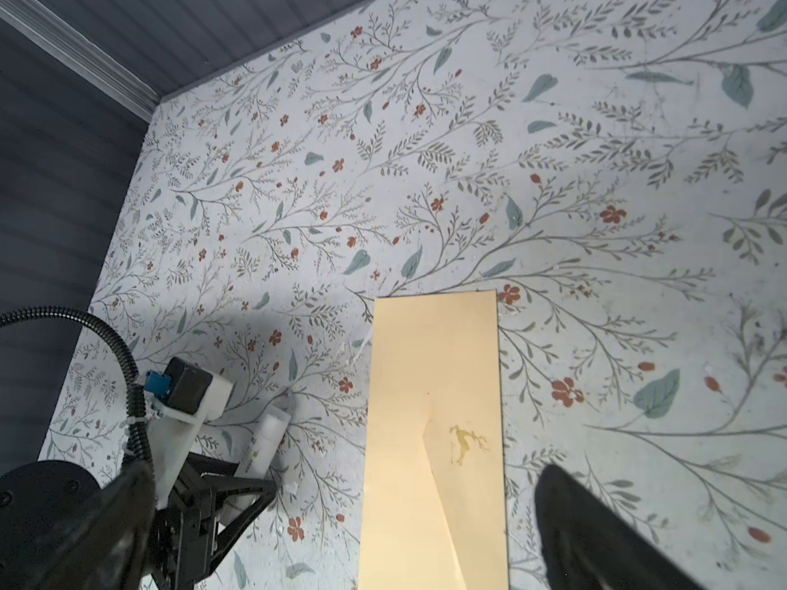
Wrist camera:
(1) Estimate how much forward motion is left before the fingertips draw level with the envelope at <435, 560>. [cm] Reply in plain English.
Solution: The approach depth from the fingertips to the envelope at <435, 560> is about 9.2 cm.
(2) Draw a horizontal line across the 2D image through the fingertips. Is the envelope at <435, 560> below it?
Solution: Yes.
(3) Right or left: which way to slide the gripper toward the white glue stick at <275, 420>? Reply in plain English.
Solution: Relative to the end effector, the white glue stick at <275, 420> falls on the left.
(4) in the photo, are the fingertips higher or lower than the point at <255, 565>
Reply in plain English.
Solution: The fingertips are higher in the photo.
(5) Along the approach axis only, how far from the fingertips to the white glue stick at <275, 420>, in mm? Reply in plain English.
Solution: The approach-axis offset between the TCP and the white glue stick at <275, 420> is 192 mm.
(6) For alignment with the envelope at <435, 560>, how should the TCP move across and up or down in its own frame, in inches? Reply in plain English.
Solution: In the gripper's frame, pointing the fingers straight at the envelope at <435, 560> calls for a shift of 2.6 in to the right and 8.3 in down.
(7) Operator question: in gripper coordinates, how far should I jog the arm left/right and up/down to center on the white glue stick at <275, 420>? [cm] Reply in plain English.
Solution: The sideways and vertical offset from the gripper's axis to the white glue stick at <275, 420> is 6.0 cm to the left and 18.8 cm down.
